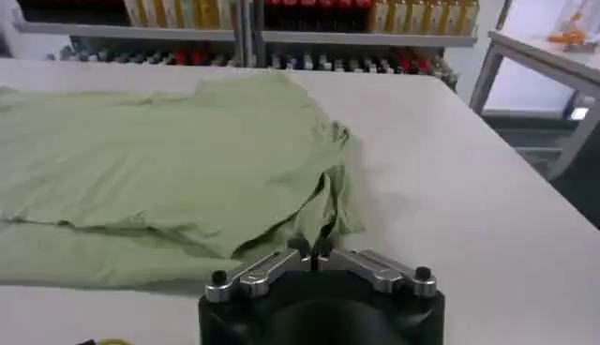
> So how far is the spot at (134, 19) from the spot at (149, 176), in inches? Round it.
48 in
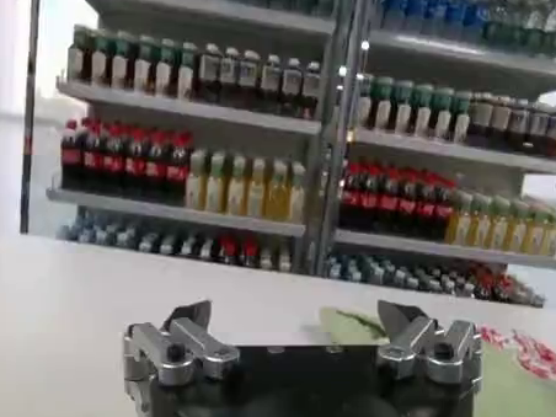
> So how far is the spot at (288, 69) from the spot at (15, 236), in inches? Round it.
40 in
